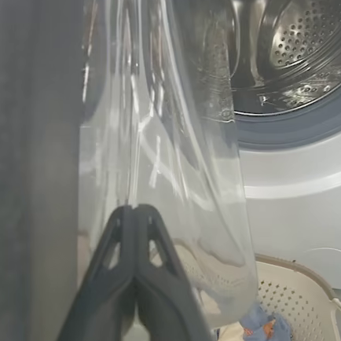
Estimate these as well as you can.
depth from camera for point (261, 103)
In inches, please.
21.3 inches.
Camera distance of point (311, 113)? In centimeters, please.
52.7 centimeters.
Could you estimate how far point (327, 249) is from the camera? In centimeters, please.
65.7 centimeters.
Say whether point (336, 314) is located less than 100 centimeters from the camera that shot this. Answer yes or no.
Yes.
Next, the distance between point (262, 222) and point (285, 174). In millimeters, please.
91 millimeters.
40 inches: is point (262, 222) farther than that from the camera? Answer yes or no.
No.
